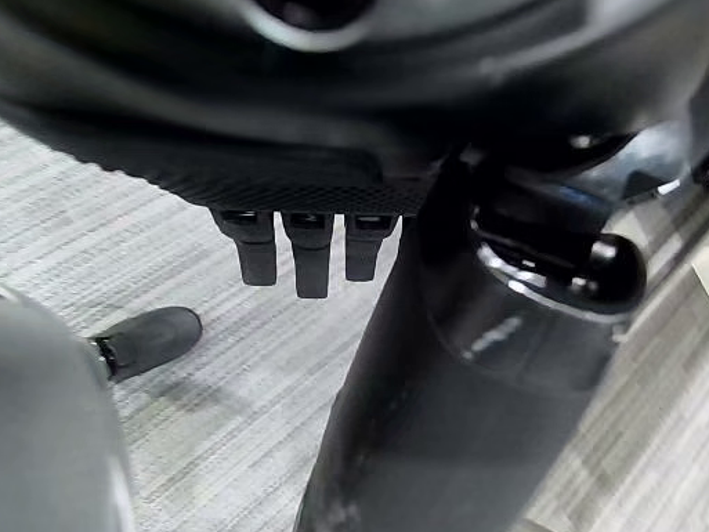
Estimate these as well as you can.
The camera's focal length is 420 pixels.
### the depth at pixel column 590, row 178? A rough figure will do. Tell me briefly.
The camera is separated from pixel column 590, row 178 by 0.06 metres.

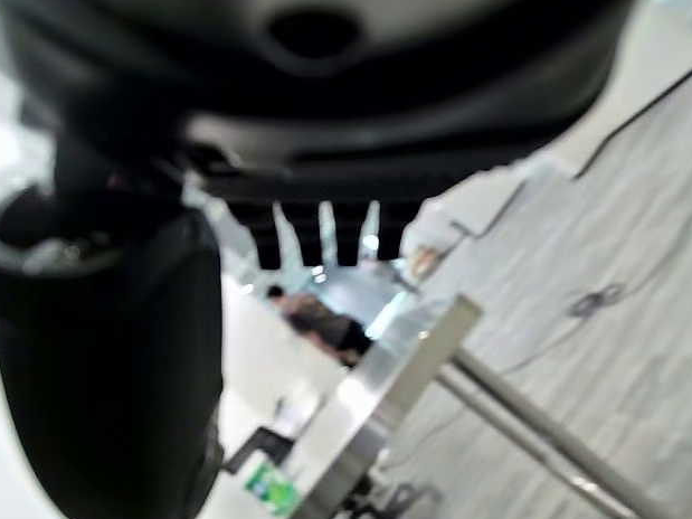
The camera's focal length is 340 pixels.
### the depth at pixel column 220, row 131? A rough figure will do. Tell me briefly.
The camera is separated from pixel column 220, row 131 by 0.05 metres.

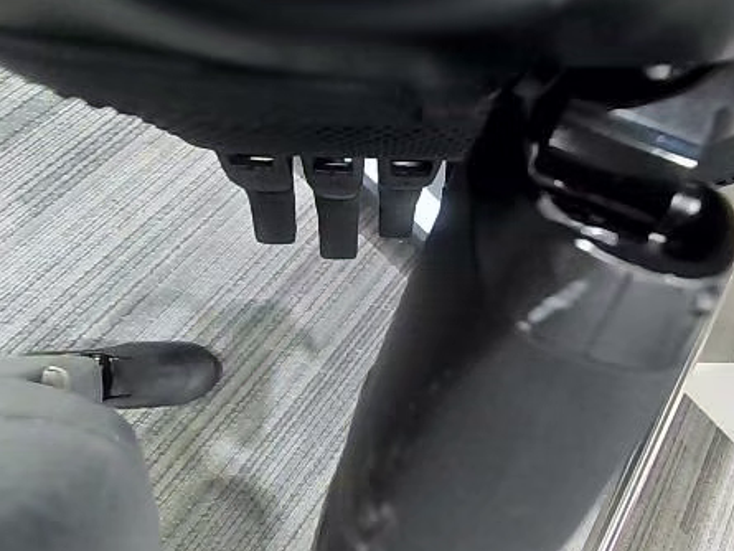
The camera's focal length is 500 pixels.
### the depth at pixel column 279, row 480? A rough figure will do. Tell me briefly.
The camera is separated from pixel column 279, row 480 by 0.61 metres.

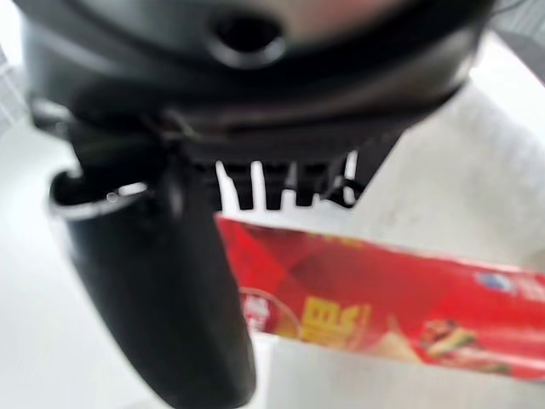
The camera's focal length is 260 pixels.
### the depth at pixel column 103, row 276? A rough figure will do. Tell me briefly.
The camera is separated from pixel column 103, row 276 by 0.05 metres.

